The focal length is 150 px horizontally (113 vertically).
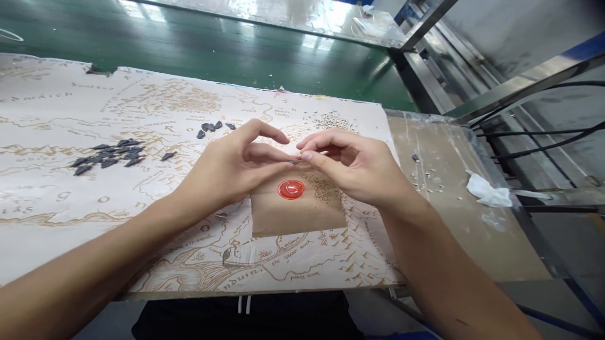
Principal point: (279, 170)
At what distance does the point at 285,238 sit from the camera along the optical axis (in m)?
0.203

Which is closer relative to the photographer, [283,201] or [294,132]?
[283,201]

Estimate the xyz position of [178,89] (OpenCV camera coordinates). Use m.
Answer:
(-0.190, -0.202, 0.277)

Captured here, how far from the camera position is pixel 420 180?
0.283m

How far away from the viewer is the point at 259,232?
197 millimetres

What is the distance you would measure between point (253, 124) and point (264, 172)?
6.8cm

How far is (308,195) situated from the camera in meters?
0.229

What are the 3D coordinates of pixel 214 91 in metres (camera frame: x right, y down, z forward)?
(-0.129, -0.204, 0.290)

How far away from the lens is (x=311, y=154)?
17.4cm

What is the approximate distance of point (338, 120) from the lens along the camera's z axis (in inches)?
11.97

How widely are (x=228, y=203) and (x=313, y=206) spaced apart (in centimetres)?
12.8

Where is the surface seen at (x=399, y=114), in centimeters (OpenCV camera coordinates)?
(28.7, -17.6, 35.2)

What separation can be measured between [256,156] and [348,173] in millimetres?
106

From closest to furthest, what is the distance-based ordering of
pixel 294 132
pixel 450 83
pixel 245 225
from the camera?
pixel 245 225, pixel 294 132, pixel 450 83

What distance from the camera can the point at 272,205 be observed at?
212 mm

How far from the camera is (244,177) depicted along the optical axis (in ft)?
0.506

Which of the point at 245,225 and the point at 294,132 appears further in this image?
the point at 294,132

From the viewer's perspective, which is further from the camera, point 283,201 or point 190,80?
point 190,80

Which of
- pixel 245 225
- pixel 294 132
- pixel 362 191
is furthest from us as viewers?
pixel 294 132

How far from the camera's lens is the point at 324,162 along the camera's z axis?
0.164 meters

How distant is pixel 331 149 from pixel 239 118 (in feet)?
0.602

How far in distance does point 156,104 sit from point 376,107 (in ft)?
1.480

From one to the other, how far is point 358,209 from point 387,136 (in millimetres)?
218
